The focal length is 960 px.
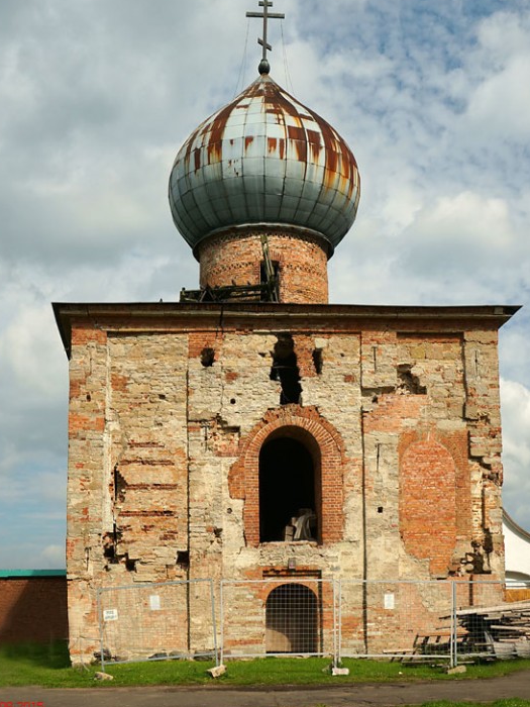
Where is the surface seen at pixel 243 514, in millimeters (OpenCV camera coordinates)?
(-382, 2900, 17352)

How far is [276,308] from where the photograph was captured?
18.1 meters

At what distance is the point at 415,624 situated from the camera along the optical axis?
17.1 meters

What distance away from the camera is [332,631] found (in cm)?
1693

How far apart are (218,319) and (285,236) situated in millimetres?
3522

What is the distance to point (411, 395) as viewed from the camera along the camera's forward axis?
1809 cm

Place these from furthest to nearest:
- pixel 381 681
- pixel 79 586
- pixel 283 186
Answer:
pixel 283 186
pixel 79 586
pixel 381 681

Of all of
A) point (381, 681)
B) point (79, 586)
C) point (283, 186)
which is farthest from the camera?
point (283, 186)

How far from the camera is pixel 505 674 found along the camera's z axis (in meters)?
13.8

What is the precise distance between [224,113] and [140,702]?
1327 centimetres

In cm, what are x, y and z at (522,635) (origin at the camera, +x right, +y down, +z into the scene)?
(400, 438, 1501)

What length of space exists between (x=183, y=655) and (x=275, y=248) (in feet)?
28.8

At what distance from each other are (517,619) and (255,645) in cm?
447

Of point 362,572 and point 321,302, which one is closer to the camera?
point 362,572

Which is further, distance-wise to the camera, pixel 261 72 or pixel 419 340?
pixel 261 72

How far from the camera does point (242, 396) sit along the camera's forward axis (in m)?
17.8

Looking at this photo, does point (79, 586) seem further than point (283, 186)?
No

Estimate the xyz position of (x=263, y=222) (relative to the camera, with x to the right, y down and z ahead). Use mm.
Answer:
(-22, -2818, 20667)

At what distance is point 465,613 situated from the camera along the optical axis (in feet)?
50.5

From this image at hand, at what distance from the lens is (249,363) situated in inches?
709

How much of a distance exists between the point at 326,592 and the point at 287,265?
7048 mm

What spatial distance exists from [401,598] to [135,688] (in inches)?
221

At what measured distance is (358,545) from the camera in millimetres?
17370
